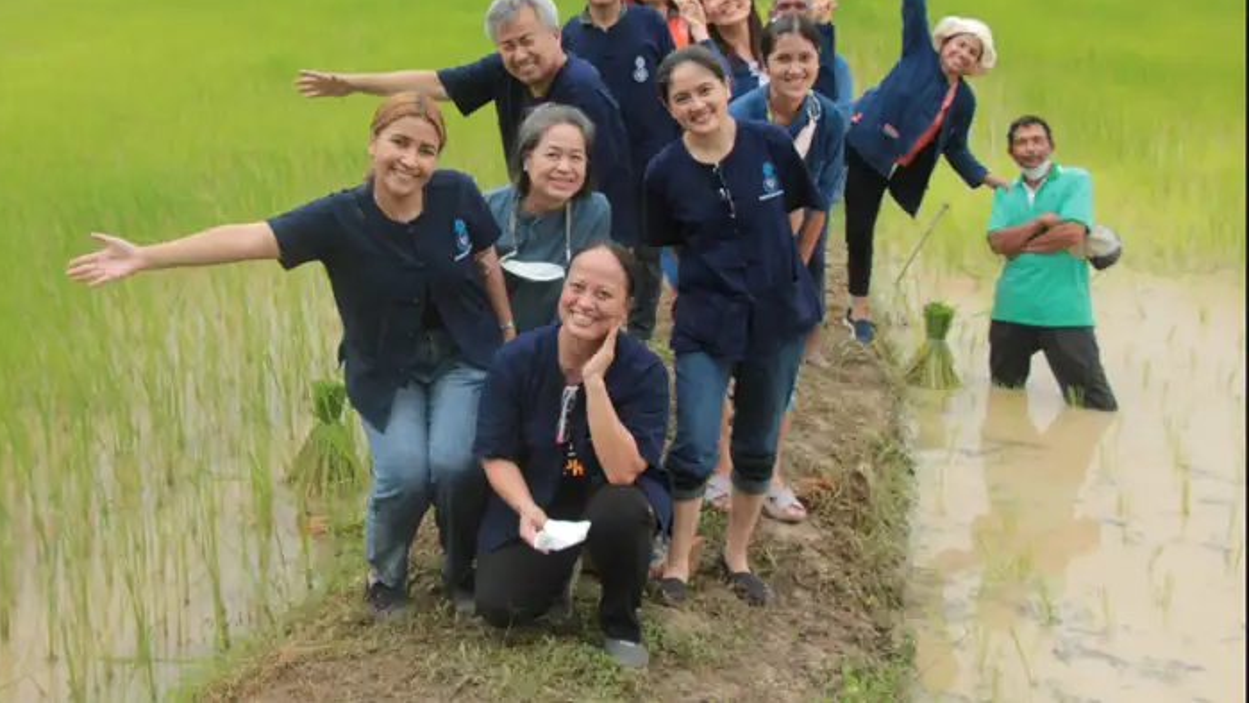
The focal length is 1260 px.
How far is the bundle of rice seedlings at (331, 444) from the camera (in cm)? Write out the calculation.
Endpoints: (340, 380), (309, 494)
Actual size ≈ 38.4 cm
Apparent size = √((340 − 309)² + (494 − 380)²) = 118 px
Distance = focal length × actual size / apparent size = 1260 × 38.4 / 118 = 410.0 cm
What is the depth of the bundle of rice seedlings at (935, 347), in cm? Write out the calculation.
Endpoints: (932, 300), (932, 388)
Actual size ≈ 36.3 cm
Apparent size = 388 − 300 = 88 px
Distance = focal length × actual size / apparent size = 1260 × 36.3 / 88 = 519.8 cm
